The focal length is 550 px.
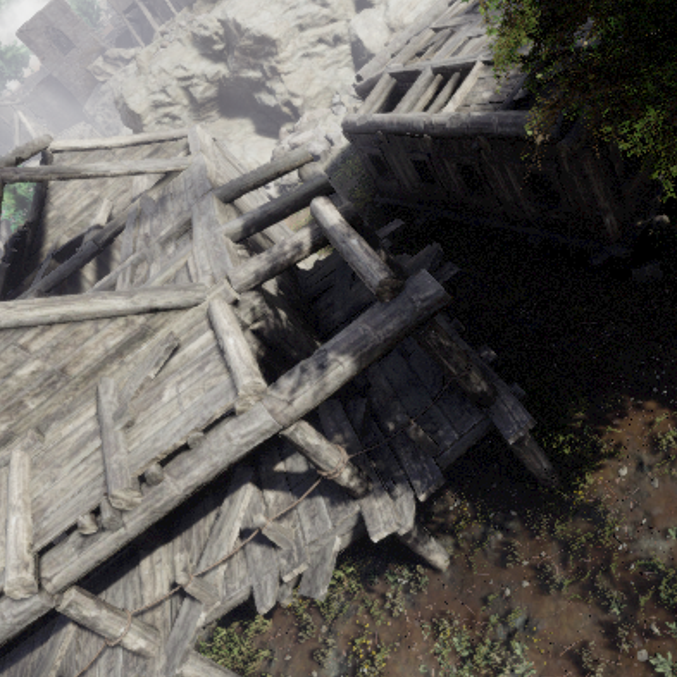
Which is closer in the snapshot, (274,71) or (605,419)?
(605,419)

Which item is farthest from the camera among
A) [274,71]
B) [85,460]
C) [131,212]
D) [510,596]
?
[274,71]

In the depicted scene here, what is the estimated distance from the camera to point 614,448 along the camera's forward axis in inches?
369

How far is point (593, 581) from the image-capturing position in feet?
27.5

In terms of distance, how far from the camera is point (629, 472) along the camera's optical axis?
8990 mm

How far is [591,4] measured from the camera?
25.1 feet

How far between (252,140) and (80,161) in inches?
390

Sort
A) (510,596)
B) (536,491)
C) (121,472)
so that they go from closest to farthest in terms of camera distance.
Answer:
(121,472) < (510,596) < (536,491)

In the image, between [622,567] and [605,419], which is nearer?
[622,567]

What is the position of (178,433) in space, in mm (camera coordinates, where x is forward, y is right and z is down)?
(7763, -2225, 1318)

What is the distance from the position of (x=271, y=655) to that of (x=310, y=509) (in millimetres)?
4029

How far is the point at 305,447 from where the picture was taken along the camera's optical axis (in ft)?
26.2

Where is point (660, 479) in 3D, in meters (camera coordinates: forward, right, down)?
(8.65, 5.13, 2.24)

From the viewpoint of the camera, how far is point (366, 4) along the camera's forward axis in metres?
26.0

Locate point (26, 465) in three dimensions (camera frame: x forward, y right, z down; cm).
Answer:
(903, -500, 205)

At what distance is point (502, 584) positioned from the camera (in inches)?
361

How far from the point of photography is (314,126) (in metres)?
24.9

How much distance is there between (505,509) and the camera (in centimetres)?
991

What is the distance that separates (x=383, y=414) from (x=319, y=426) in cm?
129

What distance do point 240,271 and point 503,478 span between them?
6.13 meters

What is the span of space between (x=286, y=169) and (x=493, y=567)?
9399 millimetres

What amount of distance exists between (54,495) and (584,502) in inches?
331

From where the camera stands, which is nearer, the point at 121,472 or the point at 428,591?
the point at 121,472
